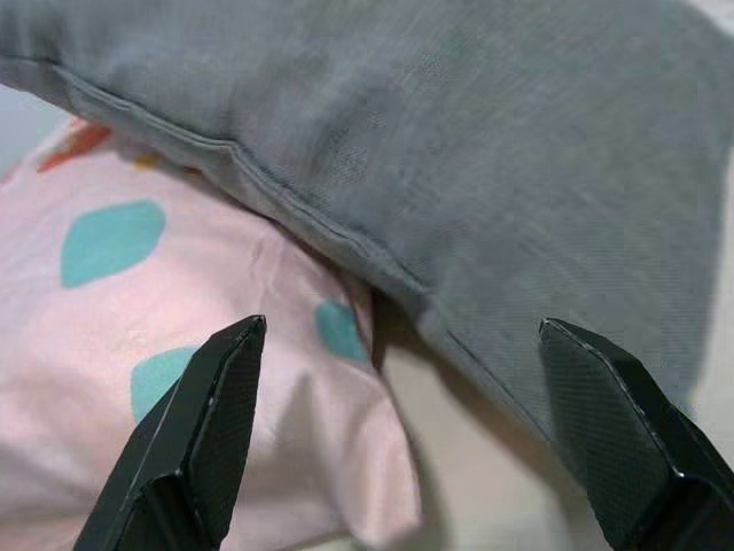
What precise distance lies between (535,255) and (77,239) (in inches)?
7.66

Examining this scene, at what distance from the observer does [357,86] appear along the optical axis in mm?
154

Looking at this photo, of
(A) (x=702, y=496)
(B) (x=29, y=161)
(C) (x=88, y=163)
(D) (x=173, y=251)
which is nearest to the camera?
(A) (x=702, y=496)

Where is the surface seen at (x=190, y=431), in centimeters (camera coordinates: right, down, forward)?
(-2.7, 2.4, 7.1)

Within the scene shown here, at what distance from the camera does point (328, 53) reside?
162 mm

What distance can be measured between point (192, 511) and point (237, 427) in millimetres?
20

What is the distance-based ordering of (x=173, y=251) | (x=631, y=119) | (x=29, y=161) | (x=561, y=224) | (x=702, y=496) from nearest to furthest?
(x=702, y=496), (x=561, y=224), (x=631, y=119), (x=173, y=251), (x=29, y=161)

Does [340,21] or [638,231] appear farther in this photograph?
[340,21]

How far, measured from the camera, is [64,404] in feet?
0.525

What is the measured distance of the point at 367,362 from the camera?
16.6cm

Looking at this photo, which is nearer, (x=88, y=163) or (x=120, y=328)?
(x=120, y=328)

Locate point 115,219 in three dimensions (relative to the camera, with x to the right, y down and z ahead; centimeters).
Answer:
(-11.5, -2.4, 21.2)

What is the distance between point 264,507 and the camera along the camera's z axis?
15.3 cm

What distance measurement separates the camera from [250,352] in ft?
0.322

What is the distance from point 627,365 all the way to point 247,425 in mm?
73

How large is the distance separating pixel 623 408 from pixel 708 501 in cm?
1.7

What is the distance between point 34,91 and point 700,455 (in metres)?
0.291

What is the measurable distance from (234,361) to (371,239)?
0.266 feet

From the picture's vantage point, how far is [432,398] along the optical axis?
0.695 feet

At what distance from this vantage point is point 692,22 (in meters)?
0.225

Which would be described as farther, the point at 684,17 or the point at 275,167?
the point at 684,17

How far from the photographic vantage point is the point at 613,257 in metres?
0.128

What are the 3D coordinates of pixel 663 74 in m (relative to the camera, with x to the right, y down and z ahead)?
(0.115, -0.077, 0.180)
